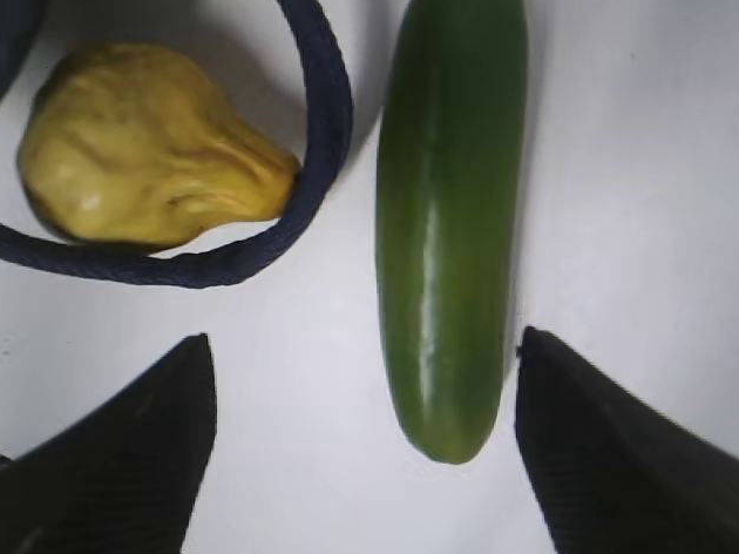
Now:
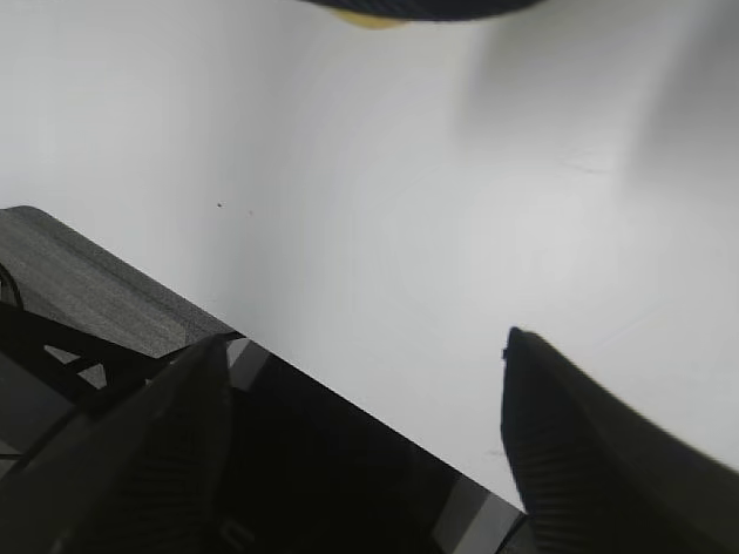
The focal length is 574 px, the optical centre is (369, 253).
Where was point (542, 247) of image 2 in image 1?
[360, 409]
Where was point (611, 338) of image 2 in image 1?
[402, 477]
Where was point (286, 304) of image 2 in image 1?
hidden
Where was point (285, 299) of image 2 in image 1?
hidden
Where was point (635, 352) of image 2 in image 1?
[417, 488]
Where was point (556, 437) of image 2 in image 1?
on the gripper
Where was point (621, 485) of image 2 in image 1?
on the gripper
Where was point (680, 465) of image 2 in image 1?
on the gripper
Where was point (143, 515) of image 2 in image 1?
on the gripper
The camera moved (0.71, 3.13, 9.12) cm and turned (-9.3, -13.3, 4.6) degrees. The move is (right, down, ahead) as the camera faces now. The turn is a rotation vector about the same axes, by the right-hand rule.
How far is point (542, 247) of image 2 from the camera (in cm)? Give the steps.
Match in image 1: (360, 409)
Lens distortion: small
Without the rotation = (360, 409) rotated by (9.3, 13.3, -4.6) degrees = (502, 310)
Shift in y = 310 − 247 = 63 px
Pixels from centre = 310 − 253 = 57 px
Depth = (focal length × move down − pixels from centre × move ahead) ÷ shift = (574 × 3.13 − 57 × 9.12) ÷ 63 = (1796.62 − 519.84) ÷ 63 = 1276.78 ÷ 63 = 20.3 cm
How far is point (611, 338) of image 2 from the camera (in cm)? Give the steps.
Match in image 1: (402, 477)
Lens distortion: small
Without the rotation = (402, 477) rotated by (9.3, 13.3, -4.6) degrees = (550, 374)
Shift in x = 550 − 611 = -61 px
Pixels from centre = 550 − 369 = 181 px
Depth = (focal length × move right − pixels from centre × move ahead) ÷ shift = (574 × 0.71 − 181 × 9.12) ÷ (-61) = (407.54 − 1650.72) ÷ (-61) = -1243.18 ÷ (-61) = 20.4 cm
